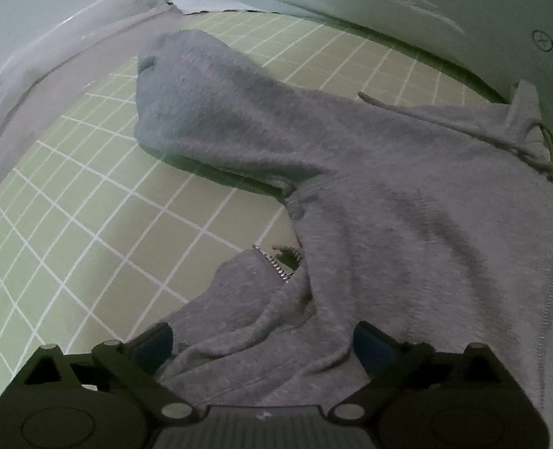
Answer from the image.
the surface at (300, 68) depth from viewpoint (centimetres): 29.7
distance camera to the surface at (109, 18) (centimetres): 39.5
the surface at (311, 111) depth estimate (centimetres): 20.1
direct distance the surface at (90, 50)–the surface at (311, 111) (centimetres): 47.7
the surface at (287, 350) depth (centimetres): 14.0
nearer to lens (the surface at (420, 72) / the surface at (90, 50)): surface at (420, 72)
the surface at (89, 280) depth (centimetres): 17.5
range the surface at (287, 350) to the surface at (89, 280) (centimetres): 14.8
